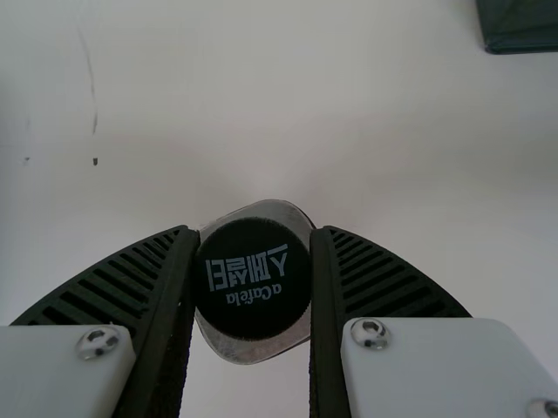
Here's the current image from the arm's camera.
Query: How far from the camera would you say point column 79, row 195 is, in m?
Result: ~0.280 metres
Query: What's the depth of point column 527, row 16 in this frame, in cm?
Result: ~28.8 centimetres
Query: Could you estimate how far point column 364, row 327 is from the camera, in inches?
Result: ~2.8 inches
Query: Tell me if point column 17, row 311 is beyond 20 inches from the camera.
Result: no
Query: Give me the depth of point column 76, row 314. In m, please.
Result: ~0.079 metres
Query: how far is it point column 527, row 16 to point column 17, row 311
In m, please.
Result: ~0.481 metres
